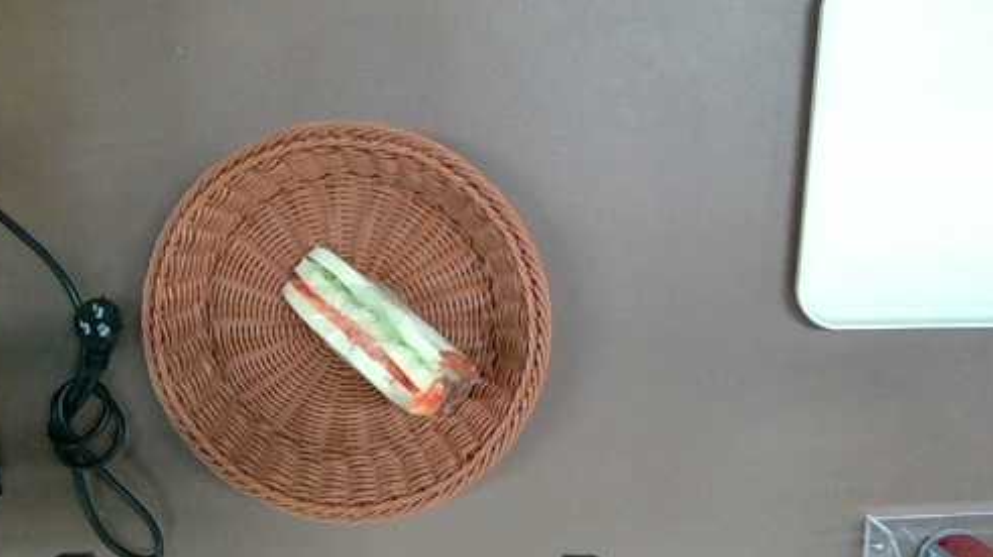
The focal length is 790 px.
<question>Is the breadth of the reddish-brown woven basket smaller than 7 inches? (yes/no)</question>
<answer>No</answer>
